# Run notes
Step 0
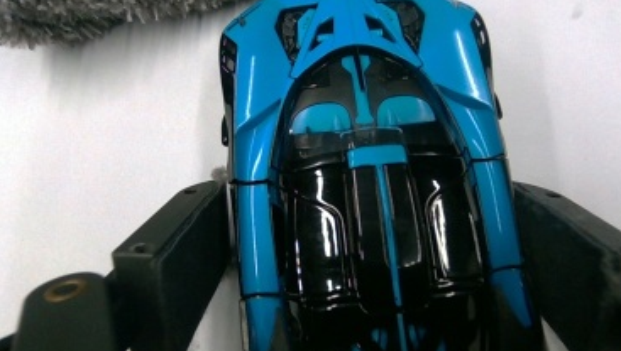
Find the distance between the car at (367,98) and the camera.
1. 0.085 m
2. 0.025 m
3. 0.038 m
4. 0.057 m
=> 1.
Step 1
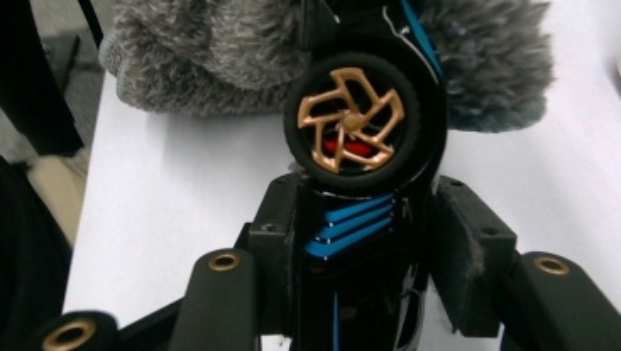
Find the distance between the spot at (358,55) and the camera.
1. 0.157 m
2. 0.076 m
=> 2.
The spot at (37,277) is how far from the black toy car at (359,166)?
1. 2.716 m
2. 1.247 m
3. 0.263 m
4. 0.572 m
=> 3.
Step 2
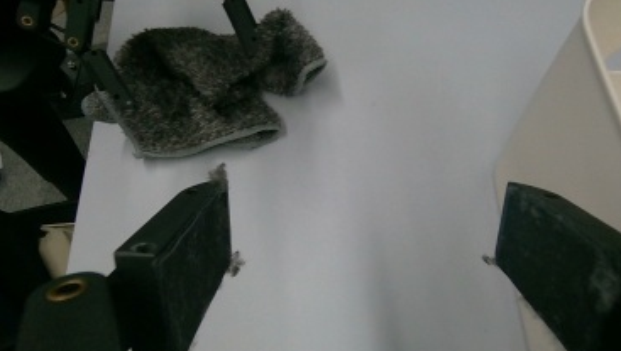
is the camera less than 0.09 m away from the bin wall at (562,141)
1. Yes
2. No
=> 2.
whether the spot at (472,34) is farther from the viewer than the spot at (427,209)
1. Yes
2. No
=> 1.
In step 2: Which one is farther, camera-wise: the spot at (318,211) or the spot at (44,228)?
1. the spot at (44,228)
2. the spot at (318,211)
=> 1.
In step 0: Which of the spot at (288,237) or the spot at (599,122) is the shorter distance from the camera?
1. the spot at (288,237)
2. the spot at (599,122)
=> 1.
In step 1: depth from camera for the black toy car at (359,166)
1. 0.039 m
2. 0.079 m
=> 2.
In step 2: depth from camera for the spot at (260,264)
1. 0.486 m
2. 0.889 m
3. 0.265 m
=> 3.
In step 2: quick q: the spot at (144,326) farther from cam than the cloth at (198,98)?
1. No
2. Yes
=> 1.
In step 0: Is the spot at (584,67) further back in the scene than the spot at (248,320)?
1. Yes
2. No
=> 1.
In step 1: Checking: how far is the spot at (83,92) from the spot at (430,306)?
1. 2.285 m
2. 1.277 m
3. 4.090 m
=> 2.
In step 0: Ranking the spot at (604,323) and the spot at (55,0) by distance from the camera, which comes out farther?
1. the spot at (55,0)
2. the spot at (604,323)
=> 1.
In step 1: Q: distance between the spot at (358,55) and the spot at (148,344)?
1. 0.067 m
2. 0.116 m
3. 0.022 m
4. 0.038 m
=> 1.
